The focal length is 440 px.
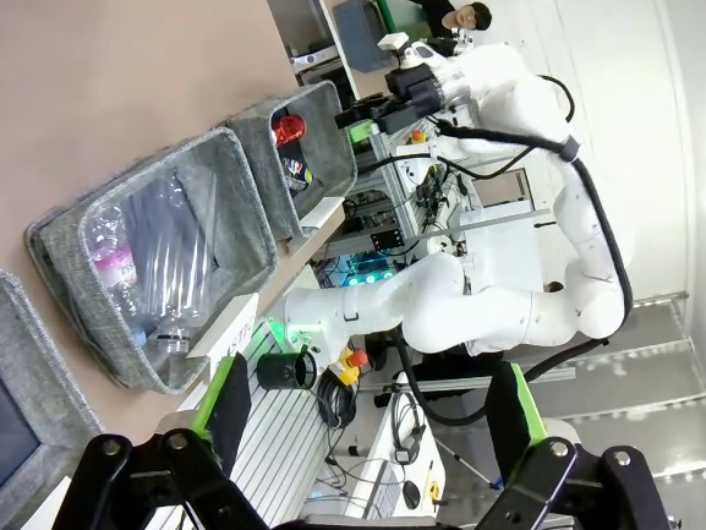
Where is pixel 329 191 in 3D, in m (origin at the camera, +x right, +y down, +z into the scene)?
(-0.047, -0.150, 0.901)

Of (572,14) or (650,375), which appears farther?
(650,375)

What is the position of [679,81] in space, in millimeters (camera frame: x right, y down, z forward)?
(2273, -1259, 2288)

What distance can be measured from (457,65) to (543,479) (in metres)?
0.710

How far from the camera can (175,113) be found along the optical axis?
603 mm

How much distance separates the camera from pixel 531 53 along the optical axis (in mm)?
2602

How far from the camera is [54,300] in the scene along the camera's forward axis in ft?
1.322

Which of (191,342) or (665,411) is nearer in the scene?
(191,342)

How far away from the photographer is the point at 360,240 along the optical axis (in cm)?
230.7

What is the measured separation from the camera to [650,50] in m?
2.282

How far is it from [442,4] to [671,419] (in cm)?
295.3

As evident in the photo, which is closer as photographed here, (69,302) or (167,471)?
(167,471)

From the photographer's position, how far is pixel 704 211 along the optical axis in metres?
2.433

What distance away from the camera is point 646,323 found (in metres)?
3.089

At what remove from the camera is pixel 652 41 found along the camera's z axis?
223.7cm

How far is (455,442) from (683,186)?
2.533 meters

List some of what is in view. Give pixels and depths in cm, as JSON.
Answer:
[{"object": "basket", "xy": [321, 159], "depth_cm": 92.6}, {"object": "red can", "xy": [288, 124], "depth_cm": 79.5}]

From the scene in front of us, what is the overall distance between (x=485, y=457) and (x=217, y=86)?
279.0 centimetres
